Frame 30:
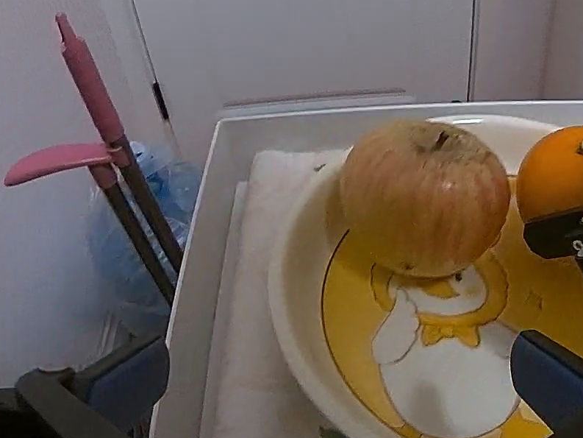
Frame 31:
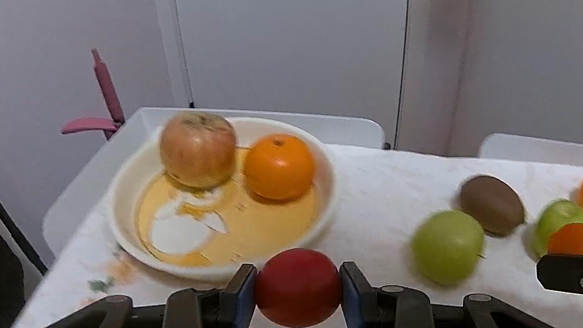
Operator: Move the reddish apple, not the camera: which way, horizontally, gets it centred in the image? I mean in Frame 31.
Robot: right
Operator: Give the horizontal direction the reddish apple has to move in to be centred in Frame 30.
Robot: left
